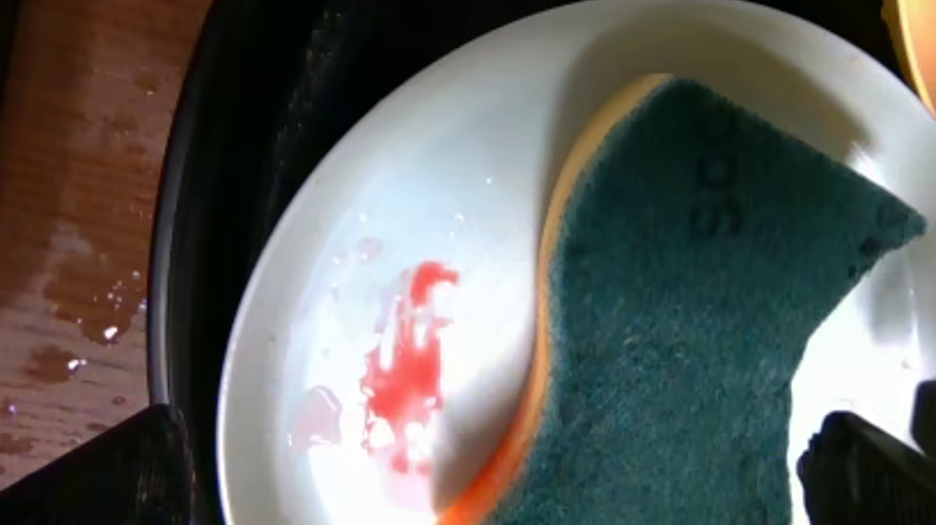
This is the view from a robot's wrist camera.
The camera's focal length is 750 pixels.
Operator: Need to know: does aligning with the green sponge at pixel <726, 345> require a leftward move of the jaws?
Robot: No.
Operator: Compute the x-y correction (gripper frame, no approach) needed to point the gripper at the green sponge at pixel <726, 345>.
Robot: Right by 47 millimetres and down by 24 millimetres.
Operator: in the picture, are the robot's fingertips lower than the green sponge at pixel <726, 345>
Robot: Yes.
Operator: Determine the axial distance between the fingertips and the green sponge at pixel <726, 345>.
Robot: 52 millimetres.
